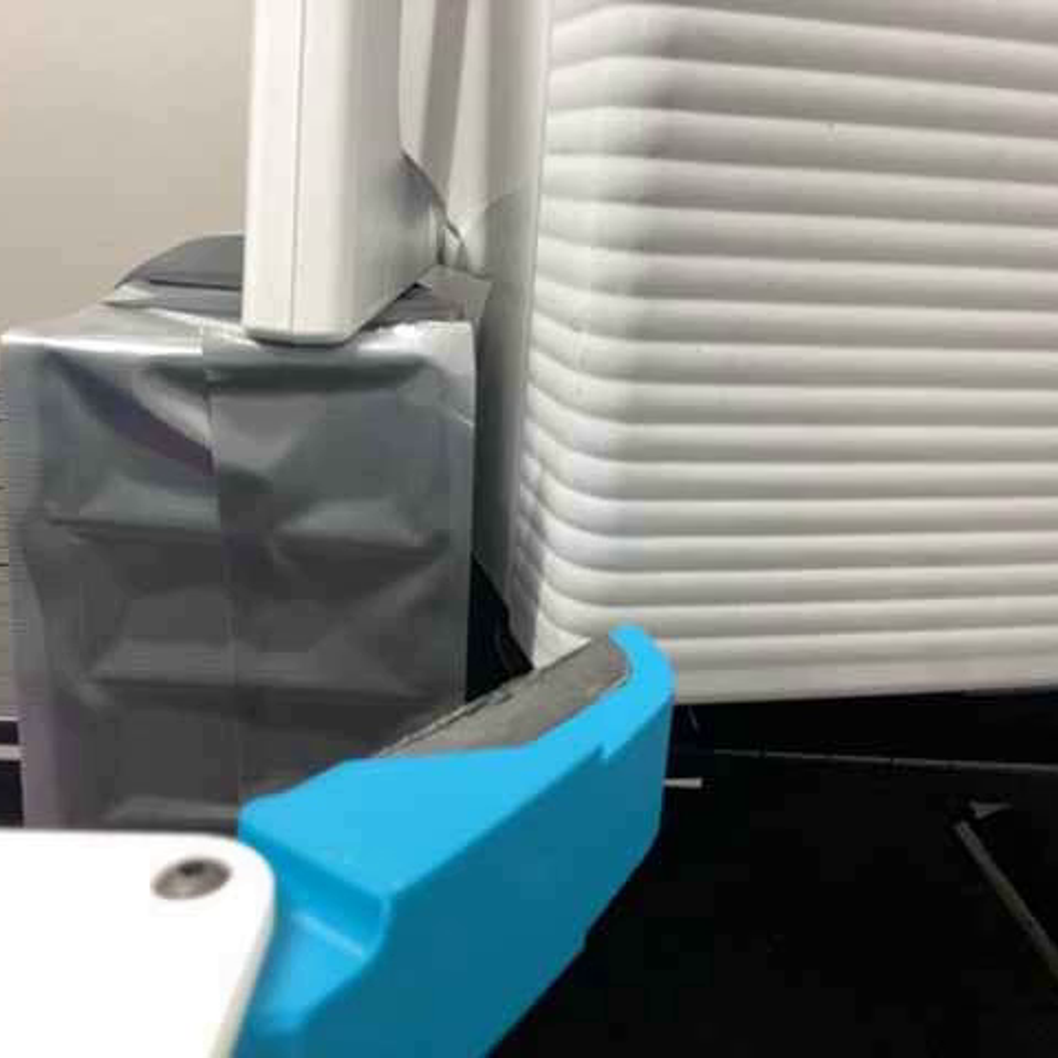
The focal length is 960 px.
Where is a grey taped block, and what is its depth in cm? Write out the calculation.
Pixel: (241, 574)
Edge pixels: (10, 542), (470, 524)
Size in the image = √((470 − 10)² + (542 − 524)²) = 460 px
True size ≈ 9.9 cm
Distance from the camera = focal length × true size / size in the image = 960 × 9.9 / 460 = 20.7 cm
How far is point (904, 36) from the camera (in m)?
0.16
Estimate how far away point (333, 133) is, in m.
0.17
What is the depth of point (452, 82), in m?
0.28
